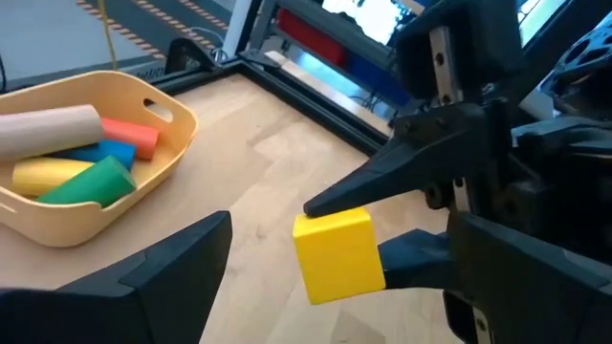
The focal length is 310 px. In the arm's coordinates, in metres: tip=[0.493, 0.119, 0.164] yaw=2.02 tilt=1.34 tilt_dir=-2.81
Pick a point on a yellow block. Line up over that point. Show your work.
Yellow block: at (338, 258)
Where the gripper would land: (319, 252)
Gap right in the image: about 0.009 m
Gap up in the image: about 0.001 m
Image right, in the arm's axes = (cos(yaw), sin(yaw)) = (cos(2.02), sin(2.02)) = (-0.434, 0.901)
Image up, in the arm's axes = (-sin(yaw), cos(yaw)) = (-0.901, -0.434)
Move = gap right * image right + gap up * image up = 0.009 * (-0.434, 0.901) + 0.001 * (-0.901, -0.434) = (-0.005, 0.008) m
New position = tip + move = (0.493, 0.119) + (-0.005, 0.008) = (0.488, 0.127) m
Length of the move = sqrt((-0.005)^2 + 0.008^2) = 0.009 m
Lined up already (within 0.02 m)? 0.009 < 0.02, so yes
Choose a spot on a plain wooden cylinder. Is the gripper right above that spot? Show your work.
Plain wooden cylinder: at (43, 132)
Where the gripper would land: (319, 252)
Gap right in the image: about -0.165 m
Gap up in the image: about 0.109 m
Image right, in the arm's axes = (cos(yaw), sin(yaw)) = (cos(2.02), sin(2.02)) = (-0.434, 0.901)
Image up, in the arm's axes = (-sin(yaw), cos(yaw)) = (-0.901, -0.434)
Move = gap right * image right + gap up * image up = -0.165 * (-0.434, 0.901) + 0.109 * (-0.901, -0.434) = (-0.027, -0.196) m
New position = tip + move = (0.493, 0.119) + (-0.027, -0.196) = (0.466, -0.077) m
Length of the move = sqrt((-0.027)^2 + (-0.196)^2) = 0.198 m
Lined up (within 0.02 m)? 0.198 >= 0.02, so no
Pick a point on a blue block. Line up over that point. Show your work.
Blue block: at (92, 153)
Where the gripper would land: (319, 252)
Gap right in the image: about -0.143 m
Gap up in the image: about 0.129 m
Image right, in the arm's axes = (cos(yaw), sin(yaw)) = (cos(2.02), sin(2.02)) = (-0.434, 0.901)
Image up, in the arm's axes = (-sin(yaw), cos(yaw)) = (-0.901, -0.434)
Move = gap right * image right + gap up * image up = -0.143 * (-0.434, 0.901) + 0.129 * (-0.901, -0.434) = (-0.054, -0.185) m
New position = tip + move = (0.493, 0.119) + (-0.054, -0.185) = (0.439, -0.066) m
Length of the move = sqrt((-0.054)^2 + (-0.185)^2) = 0.193 m
Lined up already (within 0.02 m)? 0.193 >= 0.02, so no
